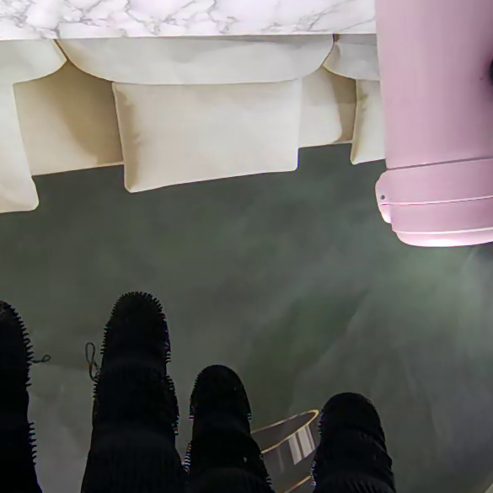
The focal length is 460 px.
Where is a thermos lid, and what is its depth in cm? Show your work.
Position in the image: (450, 202)
Endpoints: (447, 163), (456, 245)
Size in the image = sqrt((456 - 447)**2 + (245 - 163)**2) = 82 px
True size ~ 4.7 cm
Distance = focal length * true size / size in the image = 460 * 4.7 / 82 = 26.4 cm
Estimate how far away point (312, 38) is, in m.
0.743
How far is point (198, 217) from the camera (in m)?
0.718
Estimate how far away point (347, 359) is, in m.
0.915
